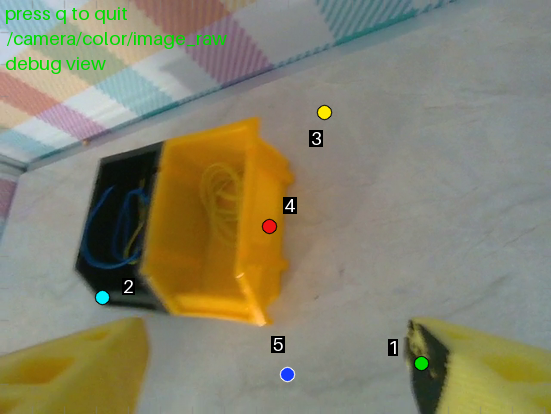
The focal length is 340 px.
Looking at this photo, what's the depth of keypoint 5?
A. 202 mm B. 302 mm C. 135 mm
B
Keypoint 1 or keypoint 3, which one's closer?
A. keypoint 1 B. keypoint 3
A
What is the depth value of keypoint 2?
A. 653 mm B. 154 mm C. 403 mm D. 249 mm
C
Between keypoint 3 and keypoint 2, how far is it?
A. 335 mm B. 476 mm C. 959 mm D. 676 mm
A
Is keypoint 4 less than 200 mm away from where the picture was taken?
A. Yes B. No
B
